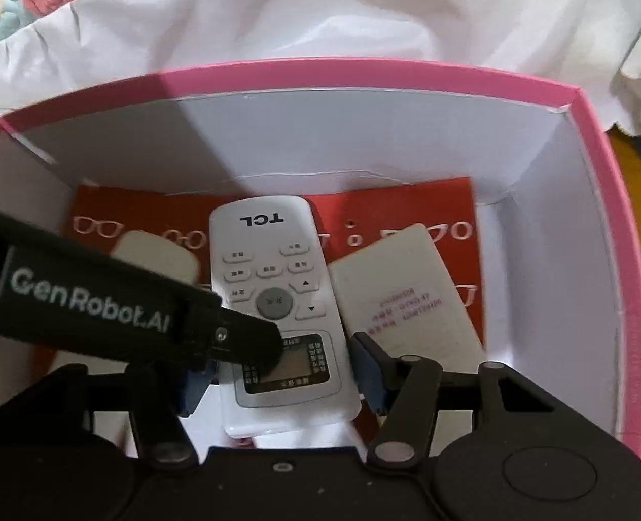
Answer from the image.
Operator: What distance is pixel 178,4 from the camera at (mm)?
Robot: approx. 178 millimeters
Operator: How much distance separates the camera from pixel 461,190 (mm)?
Robot: approx. 185 millimeters
Operator: depth check: pixel 310,112 beyond pixel 332,219?
Robot: no
Operator: closest to cam between pixel 243,167 and pixel 370,115?
Robot: pixel 370,115
Operator: What is the direct line distance between pixel 461,190 and pixel 178,4 (mm)?
Robot: approx. 197 millimeters
Operator: Compute the depth of pixel 349,273 in camera coordinates. Measure in mm.
Robot: approx. 170 millimeters
Operator: Say how far pixel 332,219 is from pixel 349,273. Measure in mm.
Robot: approx. 42 millimeters
